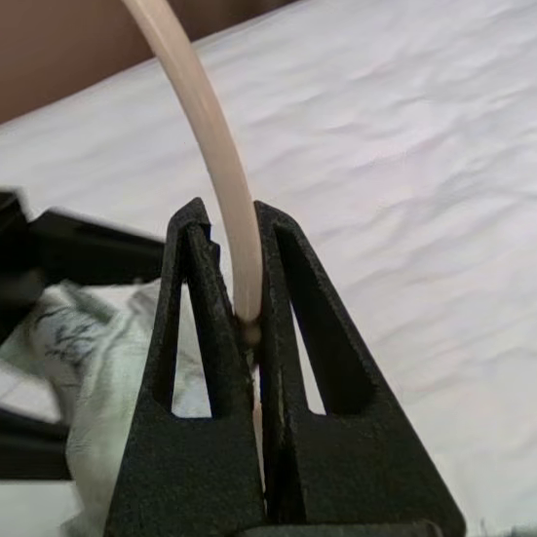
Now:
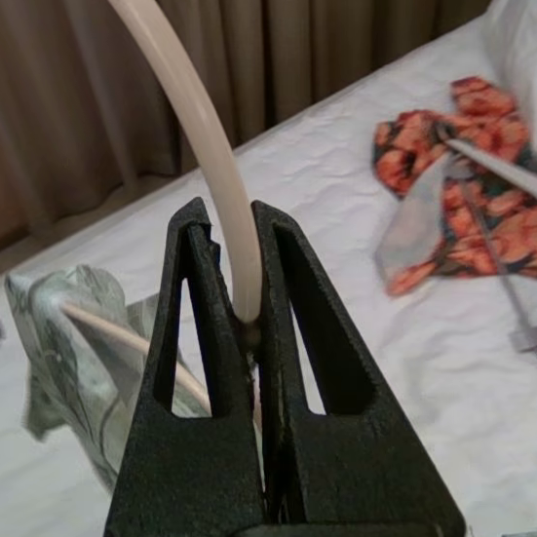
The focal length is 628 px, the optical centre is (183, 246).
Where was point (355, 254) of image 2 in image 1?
out of view
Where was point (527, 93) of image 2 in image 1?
out of view
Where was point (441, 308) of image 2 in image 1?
out of view
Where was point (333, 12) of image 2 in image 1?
out of view
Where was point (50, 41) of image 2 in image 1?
out of view
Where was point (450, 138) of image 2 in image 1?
out of view
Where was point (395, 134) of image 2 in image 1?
out of view
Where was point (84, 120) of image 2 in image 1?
out of view
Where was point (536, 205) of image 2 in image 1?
out of view
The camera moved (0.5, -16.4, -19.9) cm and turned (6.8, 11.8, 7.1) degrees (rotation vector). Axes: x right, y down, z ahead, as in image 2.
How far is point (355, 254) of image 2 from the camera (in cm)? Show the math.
In image 1: out of view, so can't triangulate
Estimated depth ≈ 97.4 cm
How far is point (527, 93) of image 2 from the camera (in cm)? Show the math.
In image 1: out of view, so can't triangulate
Estimated depth ≈ 100.5 cm
